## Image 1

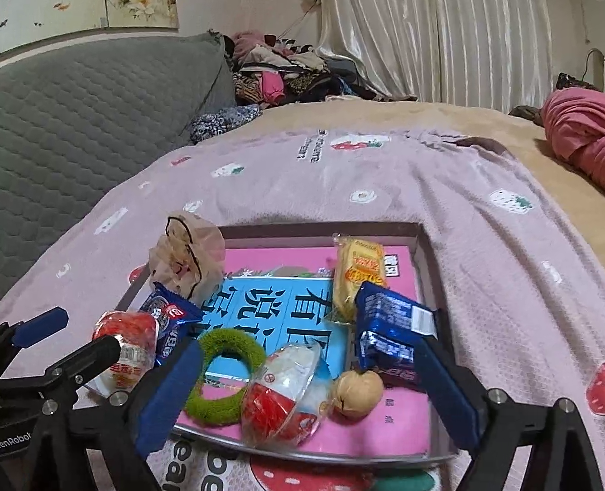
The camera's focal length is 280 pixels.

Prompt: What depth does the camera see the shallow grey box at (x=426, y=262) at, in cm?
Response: It's roughly 24.7 cm from the lens.

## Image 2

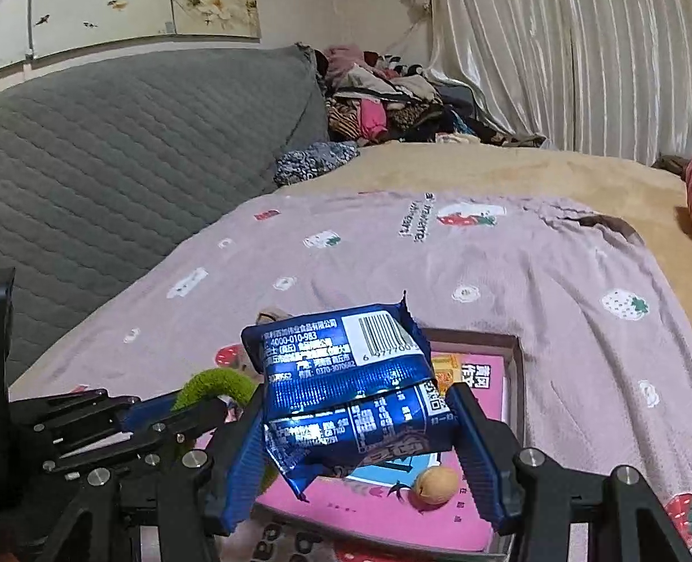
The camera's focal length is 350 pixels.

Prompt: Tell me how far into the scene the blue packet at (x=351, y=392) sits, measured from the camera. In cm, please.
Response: 9.9 cm from the camera.

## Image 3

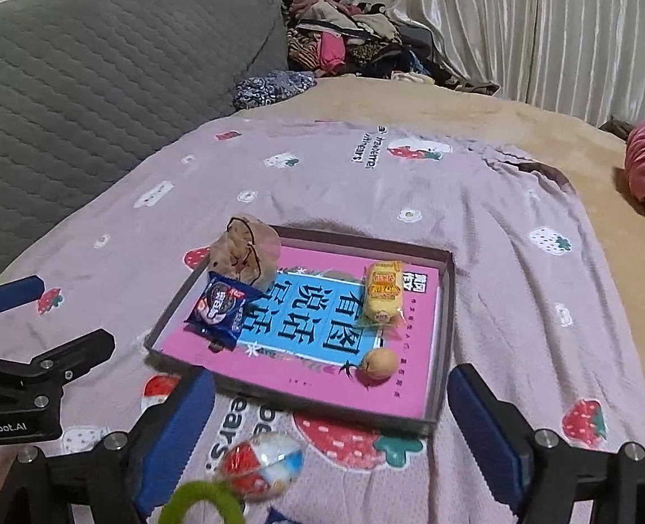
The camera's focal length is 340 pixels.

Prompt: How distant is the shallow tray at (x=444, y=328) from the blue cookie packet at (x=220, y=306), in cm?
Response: My estimate is 24.3 cm.

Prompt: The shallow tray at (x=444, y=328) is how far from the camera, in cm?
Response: Close to 34.4 cm.

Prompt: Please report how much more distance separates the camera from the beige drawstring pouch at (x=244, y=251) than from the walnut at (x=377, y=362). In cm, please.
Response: Depth difference is 12.0 cm.

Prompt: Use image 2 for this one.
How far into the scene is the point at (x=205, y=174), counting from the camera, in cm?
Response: It's about 94.5 cm away.

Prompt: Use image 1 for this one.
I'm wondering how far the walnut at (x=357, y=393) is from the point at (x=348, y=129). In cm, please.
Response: They're about 71.1 cm apart.

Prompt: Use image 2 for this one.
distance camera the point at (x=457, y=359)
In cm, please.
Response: The camera is 31.5 cm from the point at (x=457, y=359).

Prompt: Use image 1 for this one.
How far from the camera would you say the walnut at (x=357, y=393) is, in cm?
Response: Maybe 14.8 cm.

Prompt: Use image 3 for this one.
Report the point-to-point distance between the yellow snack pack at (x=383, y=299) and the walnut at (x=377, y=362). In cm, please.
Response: Close to 7.9 cm.

